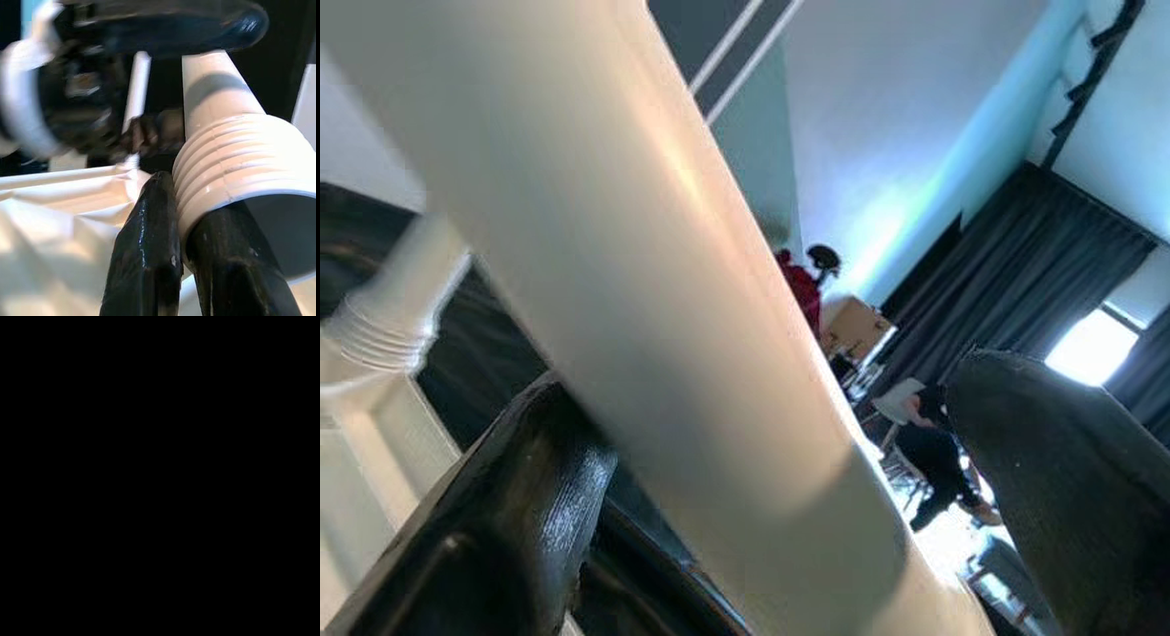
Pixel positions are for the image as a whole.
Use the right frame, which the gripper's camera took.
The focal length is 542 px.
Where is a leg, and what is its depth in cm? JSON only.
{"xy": [625, 277], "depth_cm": 6.1}
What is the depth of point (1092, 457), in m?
0.07
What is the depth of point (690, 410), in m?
0.07
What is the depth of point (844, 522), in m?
0.07
